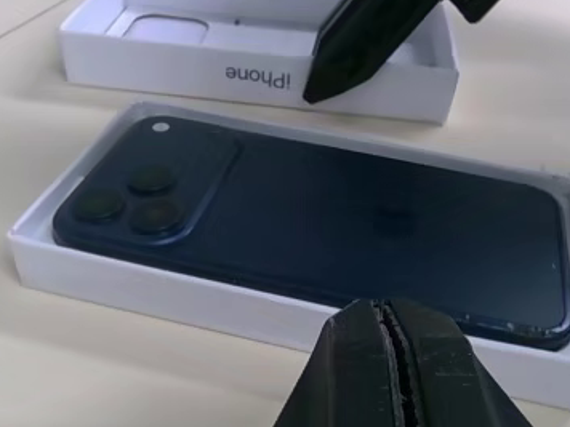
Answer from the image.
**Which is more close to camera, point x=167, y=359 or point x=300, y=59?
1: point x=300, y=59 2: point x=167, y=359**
2

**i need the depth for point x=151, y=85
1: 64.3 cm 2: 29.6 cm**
2

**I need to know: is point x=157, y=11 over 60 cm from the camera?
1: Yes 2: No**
2

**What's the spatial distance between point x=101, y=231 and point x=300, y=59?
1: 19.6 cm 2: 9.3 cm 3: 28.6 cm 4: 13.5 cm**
4

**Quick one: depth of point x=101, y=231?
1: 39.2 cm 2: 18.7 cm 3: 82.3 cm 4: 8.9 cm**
2

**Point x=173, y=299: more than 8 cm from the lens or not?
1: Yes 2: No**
1

